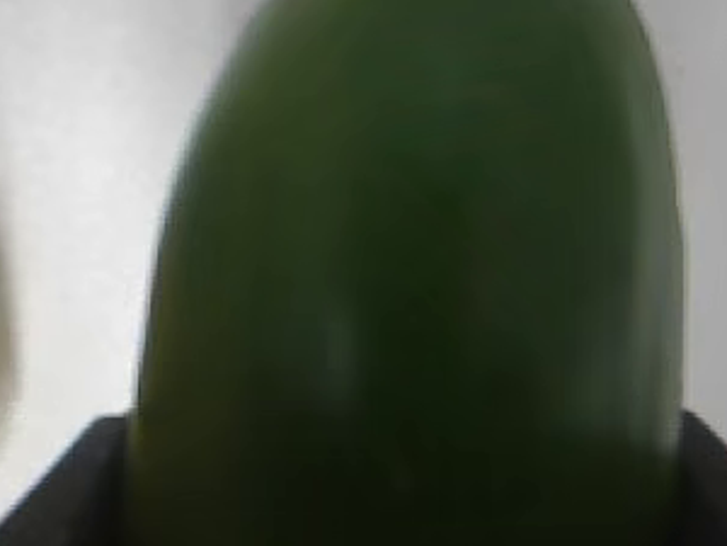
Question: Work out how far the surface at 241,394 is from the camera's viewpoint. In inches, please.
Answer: Somewhere near 3.5 inches.

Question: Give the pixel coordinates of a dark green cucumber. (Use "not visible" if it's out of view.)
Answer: 420,263

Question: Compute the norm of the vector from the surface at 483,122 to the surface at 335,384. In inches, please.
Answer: Roughly 0.9 inches in a straight line.

